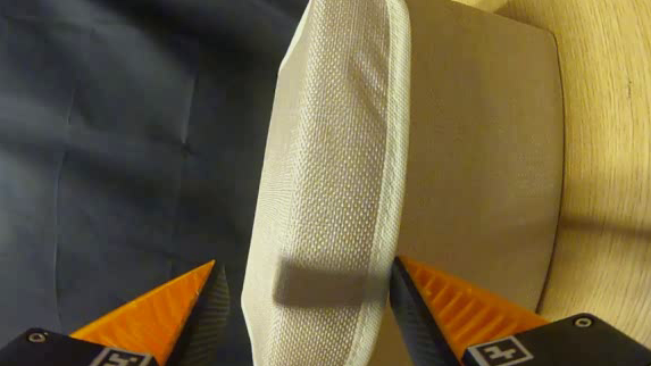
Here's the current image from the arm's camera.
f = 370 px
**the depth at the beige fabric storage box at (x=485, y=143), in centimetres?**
approximately 18.9 cm

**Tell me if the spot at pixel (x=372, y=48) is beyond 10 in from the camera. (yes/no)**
no

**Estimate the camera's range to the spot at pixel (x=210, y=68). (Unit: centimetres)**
approximately 97.9 cm

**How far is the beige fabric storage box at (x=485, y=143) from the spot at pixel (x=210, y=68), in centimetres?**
approximately 95.7 cm

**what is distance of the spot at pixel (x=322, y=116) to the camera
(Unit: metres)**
approximately 0.141 m

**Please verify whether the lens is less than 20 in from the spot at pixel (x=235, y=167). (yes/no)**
no

